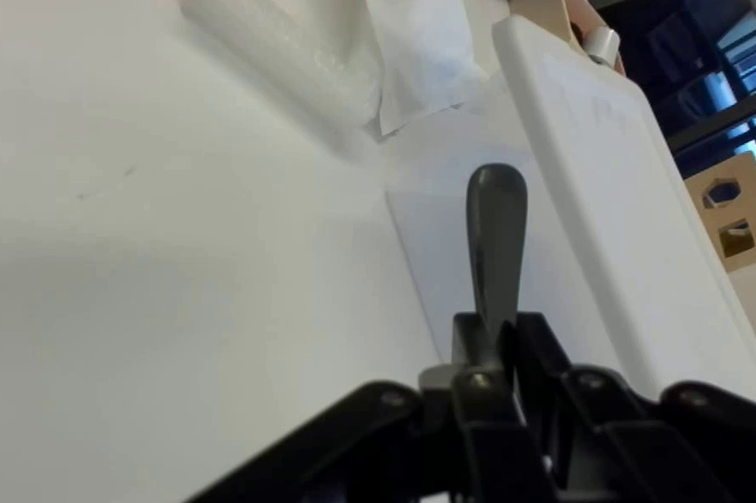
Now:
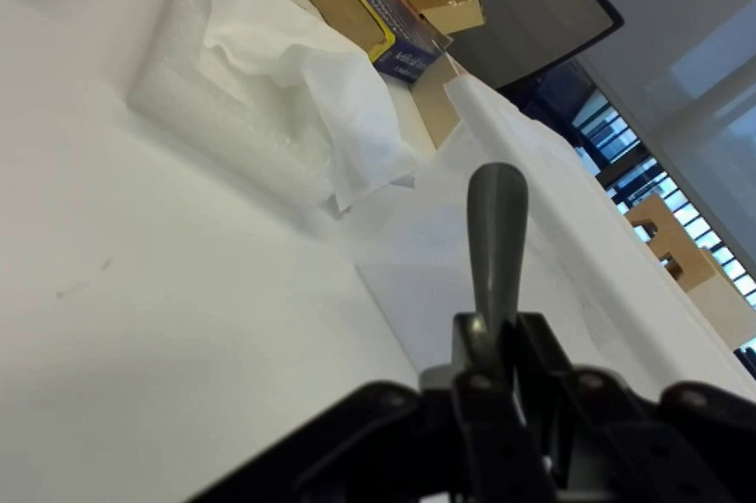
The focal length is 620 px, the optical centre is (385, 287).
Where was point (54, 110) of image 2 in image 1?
[105, 14]
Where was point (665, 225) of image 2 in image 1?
[750, 187]
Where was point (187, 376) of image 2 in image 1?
[186, 282]
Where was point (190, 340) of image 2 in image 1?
[195, 249]
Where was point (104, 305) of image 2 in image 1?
[120, 209]
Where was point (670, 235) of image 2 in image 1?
[751, 199]
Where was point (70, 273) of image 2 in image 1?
[93, 177]
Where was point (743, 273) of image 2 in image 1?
out of view
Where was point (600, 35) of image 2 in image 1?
out of view
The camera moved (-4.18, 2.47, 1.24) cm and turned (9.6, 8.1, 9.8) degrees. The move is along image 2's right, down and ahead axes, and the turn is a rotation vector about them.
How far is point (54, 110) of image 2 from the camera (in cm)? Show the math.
Same point in image 1: (105, 14)
Lens distortion: small
With the camera's turn undone = (105, 14) rotated by (-9.6, -8.1, -9.8) degrees = (-26, 173)
Shift in x = -26 − 54 = -80 px
Pixels from centre = -26 − 385 = -411 px
Depth = (focal length × move right − pixels from centre × move ahead) ÷ shift = (620 × (-4.18) − (-411) × 1.24) ÷ (-80) = (-2591.6 − (-509.64)) ÷ (-80) = -2081.96 ÷ (-80) = 26.0 cm
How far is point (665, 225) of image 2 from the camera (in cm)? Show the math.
Same point in image 1: (750, 187)
Lens distortion: small
With the camera's turn undone = (750, 187) rotated by (-9.6, -8.1, -9.8) degrees = (624, 246)
Shift in x = 624 − 665 = -41 px
Pixels from centre = 624 − 385 = 239 px
Depth = (focal length × move right − pixels from centre × move ahead) ÷ shift = (620 × (-4.18) − 239 × 1.24) ÷ (-41) = (-2591.6 − 296.36) ÷ (-41) = -2887.96 ÷ (-41) = 70.4 cm
